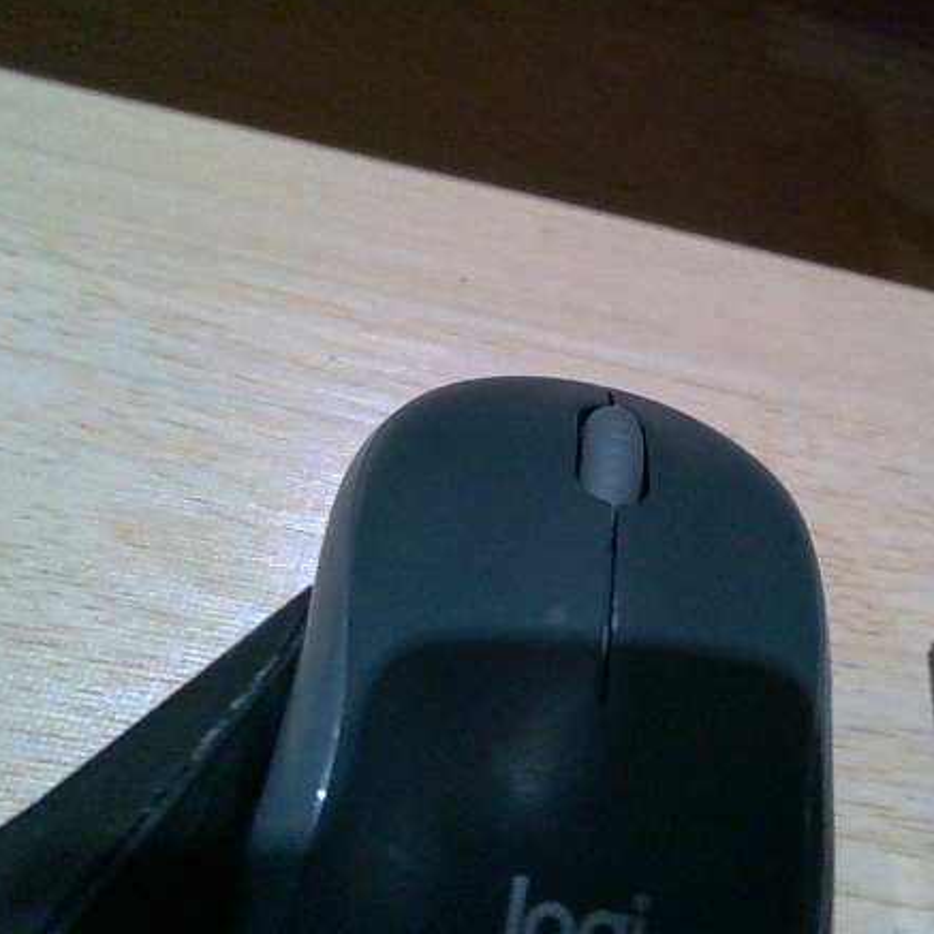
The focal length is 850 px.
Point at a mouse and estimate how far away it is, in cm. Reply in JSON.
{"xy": [558, 721], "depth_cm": 7.4}
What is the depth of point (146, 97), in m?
0.136
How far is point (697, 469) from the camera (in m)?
0.097
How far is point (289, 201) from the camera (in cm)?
13.3
